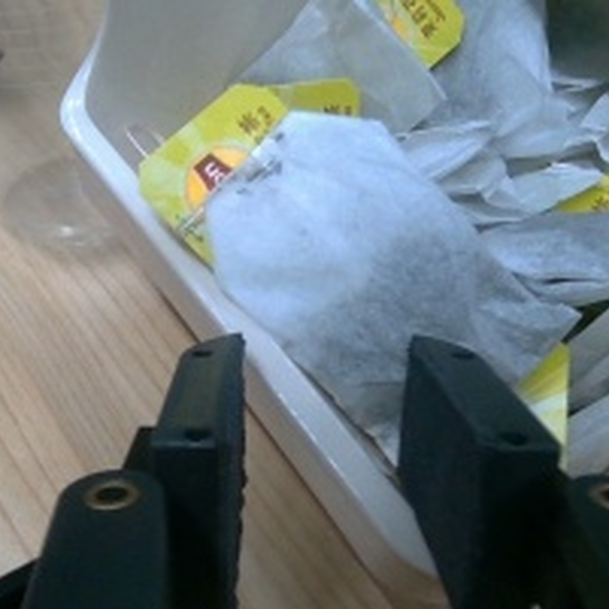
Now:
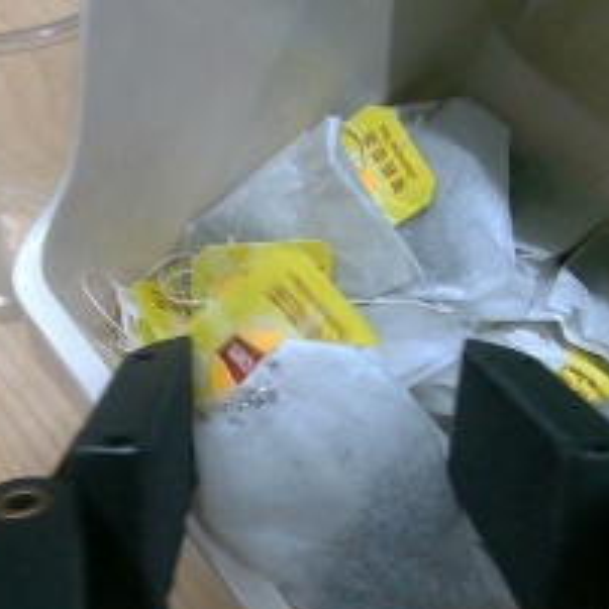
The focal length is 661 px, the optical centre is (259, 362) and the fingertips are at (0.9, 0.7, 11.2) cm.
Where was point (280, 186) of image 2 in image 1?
[308, 33]
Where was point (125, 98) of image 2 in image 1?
out of view
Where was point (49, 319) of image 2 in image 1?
[95, 147]
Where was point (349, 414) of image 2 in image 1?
[354, 183]
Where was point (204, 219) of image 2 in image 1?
[241, 78]
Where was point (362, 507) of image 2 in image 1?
[365, 272]
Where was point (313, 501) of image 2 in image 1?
[317, 266]
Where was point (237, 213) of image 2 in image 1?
[271, 67]
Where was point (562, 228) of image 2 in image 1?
[608, 63]
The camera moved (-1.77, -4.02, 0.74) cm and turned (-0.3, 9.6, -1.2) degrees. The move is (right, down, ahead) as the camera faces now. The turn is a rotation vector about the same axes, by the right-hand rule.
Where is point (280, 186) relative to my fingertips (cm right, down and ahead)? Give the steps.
Match in image 1: (308, 33)
Lens distortion: small
With the camera's turn undone = (308, 33) rotated by (0.3, -9.6, 1.2) degrees = (204, 28)
Shift in y = 28 − 186 = -158 px
Pixels from centre = 28 − 362 = -334 px
Depth = (focal length × move down − pixels from centre × move ahead) / shift = (661 × (-4.02) − (-334) × 0.74) / (-158) = (-2657.22 − (-247.16)) / (-158) = -2410.06 / (-158) = 15.3 cm
Right of the camera = (x − centre x) × depth / focal length = (280 − 259) × 15.3 / 661 = 0.5 cm
Down from the camera = (y − centre y) × depth / focal length = (186 − 362) × 15.3 / 661 = -4.1 cm
Offset = (right, down, depth) − fingertips = (0.5, -4.1, 15.3) − (0.9, 0.7, 11.2) = (-0.4, -4.8, 4.1) cm
Between the fingers? no
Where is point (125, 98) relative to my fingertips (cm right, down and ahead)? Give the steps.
Match in image 1: out of view, so can't triangulate
Depth ≈ 11.7 cm
Right of the camera = (x − centre x) × depth / focal length = (125 − 259) × 11.7 / 661 = -2.4 cm
Down from the camera = (y − centre y) × depth / focal length = (98 − 362) × 11.7 / 661 = -4.7 cm
Offset = (right, down, depth) − fingertips = (-2.4, -4.7, 11.7) − (0.9, 0.7, 11.2) = (-3.3, -5.4, 0.5) cm
Between the fingers? no
